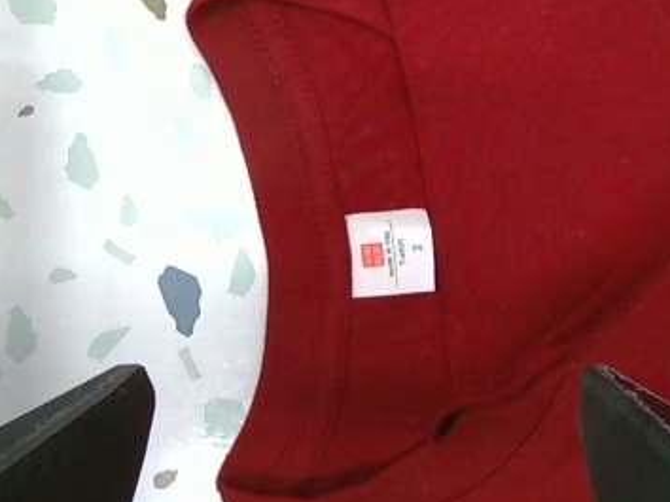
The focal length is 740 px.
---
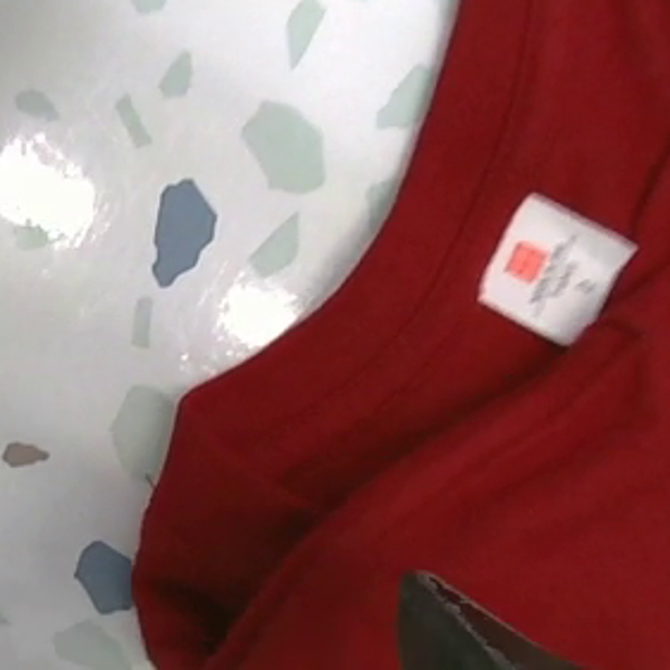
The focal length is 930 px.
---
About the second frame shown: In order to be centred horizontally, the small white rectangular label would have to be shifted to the left.
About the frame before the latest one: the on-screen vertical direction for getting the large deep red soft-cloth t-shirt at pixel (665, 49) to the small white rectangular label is down
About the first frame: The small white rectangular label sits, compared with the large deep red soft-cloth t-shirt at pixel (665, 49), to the left in the photo.
